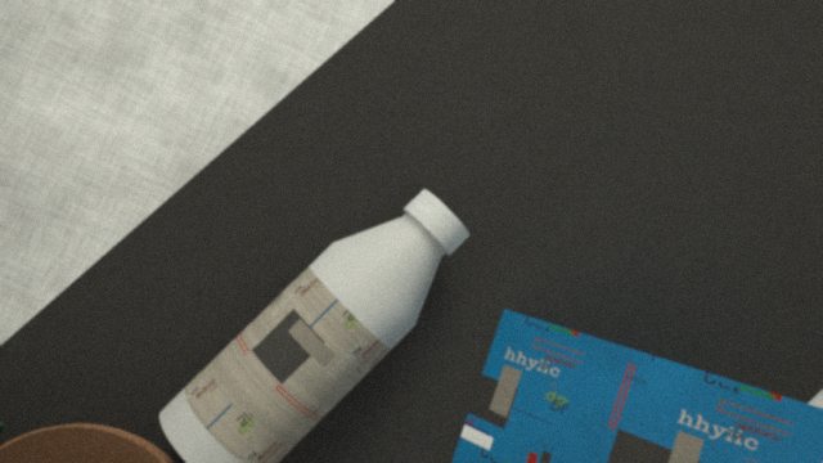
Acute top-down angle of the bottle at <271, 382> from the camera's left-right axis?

approx. 45 degrees

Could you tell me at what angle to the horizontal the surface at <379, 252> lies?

approx. 30 degrees

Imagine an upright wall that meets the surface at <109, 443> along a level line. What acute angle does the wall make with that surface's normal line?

approx. 55 degrees

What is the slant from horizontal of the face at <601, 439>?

approx. 44 degrees

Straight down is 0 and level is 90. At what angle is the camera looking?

approx. 6 degrees

